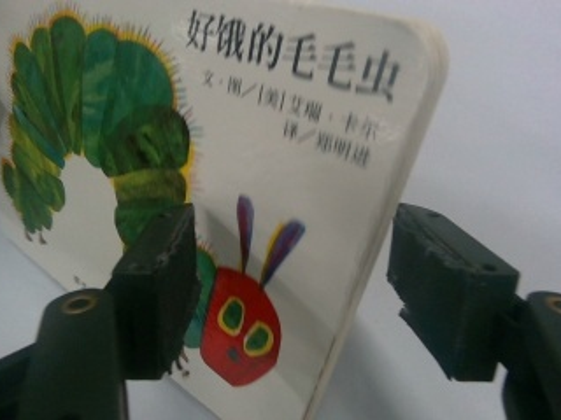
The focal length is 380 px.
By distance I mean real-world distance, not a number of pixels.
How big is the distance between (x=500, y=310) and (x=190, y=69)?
80 millimetres

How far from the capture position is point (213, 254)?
98 mm

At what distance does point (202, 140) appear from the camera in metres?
0.093

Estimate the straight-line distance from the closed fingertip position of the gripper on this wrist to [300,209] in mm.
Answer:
32

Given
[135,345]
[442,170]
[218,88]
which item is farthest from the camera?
[442,170]

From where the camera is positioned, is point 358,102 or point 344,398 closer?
point 358,102

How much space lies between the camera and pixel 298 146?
0.078 m

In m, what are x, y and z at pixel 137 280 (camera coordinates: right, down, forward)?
(-0.024, 0.012, 0.063)

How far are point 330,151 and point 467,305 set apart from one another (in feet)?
0.119

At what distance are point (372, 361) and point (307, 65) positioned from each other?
105 millimetres

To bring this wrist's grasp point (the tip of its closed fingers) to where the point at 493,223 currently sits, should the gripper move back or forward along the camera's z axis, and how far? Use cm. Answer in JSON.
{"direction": "forward", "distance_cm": 4.5}

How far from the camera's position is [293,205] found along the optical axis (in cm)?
8.2

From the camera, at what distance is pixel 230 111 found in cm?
8.6

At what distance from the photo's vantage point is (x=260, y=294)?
0.092 meters

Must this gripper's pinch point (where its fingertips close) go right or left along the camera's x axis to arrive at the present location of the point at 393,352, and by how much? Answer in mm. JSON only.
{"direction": "right", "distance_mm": 37}

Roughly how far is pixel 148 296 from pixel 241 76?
49mm

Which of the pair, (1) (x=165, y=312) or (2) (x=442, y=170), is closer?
(1) (x=165, y=312)

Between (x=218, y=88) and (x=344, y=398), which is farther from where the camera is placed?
(x=344, y=398)

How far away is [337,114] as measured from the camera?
0.073 meters

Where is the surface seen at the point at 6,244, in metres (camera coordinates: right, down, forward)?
(-0.147, 0.018, 0.195)

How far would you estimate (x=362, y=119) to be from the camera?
0.071m

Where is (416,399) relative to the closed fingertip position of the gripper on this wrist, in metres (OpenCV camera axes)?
(0.042, 0.056, 0.014)

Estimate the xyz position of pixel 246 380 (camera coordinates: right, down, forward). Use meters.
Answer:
(-0.009, 0.046, 0.101)

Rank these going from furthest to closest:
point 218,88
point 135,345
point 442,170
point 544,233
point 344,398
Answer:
1. point 442,170
2. point 544,233
3. point 344,398
4. point 218,88
5. point 135,345

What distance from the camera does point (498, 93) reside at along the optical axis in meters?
0.196

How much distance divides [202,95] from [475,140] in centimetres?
14.3

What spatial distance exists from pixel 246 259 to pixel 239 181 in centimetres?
1.9
